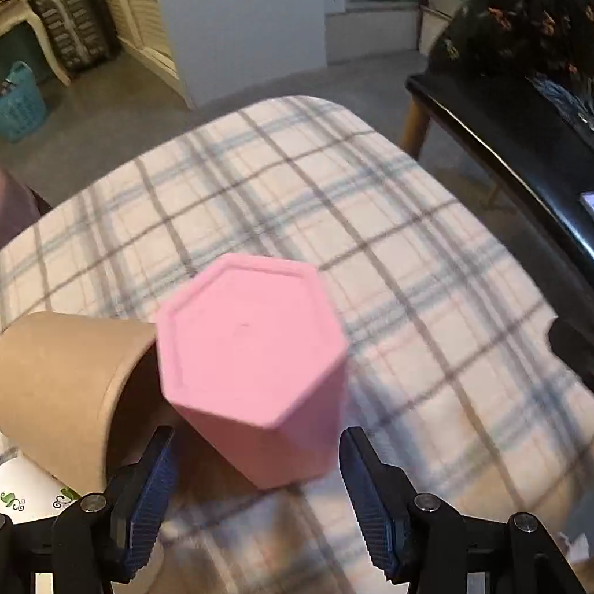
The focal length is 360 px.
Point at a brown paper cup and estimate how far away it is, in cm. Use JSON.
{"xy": [74, 393], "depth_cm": 10.4}
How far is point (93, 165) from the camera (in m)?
1.06
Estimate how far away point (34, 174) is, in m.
1.12
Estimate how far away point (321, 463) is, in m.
0.14
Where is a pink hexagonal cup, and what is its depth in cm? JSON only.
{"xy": [250, 340], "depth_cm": 9.0}
